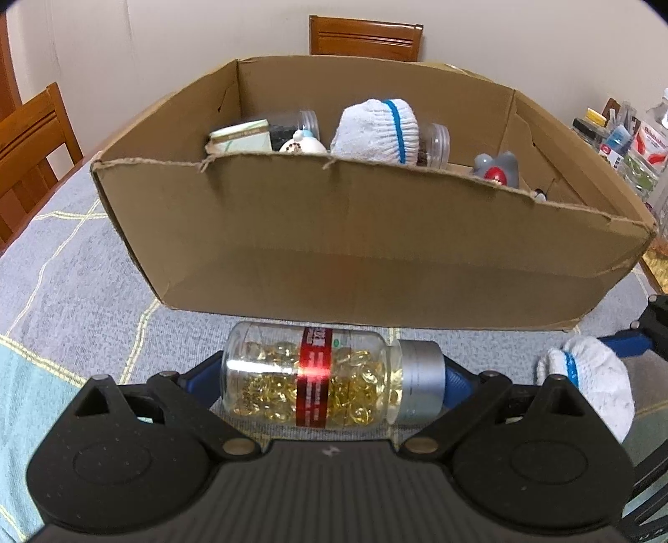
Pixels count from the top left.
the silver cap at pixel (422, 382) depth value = 4.4 in.
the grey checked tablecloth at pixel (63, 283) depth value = 7.3 in.
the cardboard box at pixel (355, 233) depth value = 4.5 in.
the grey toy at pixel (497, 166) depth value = 7.4 in.
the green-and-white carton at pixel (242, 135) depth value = 8.3 in.
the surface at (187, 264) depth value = 5.5 in.
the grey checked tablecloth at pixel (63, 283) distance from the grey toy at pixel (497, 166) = 13.7 in.
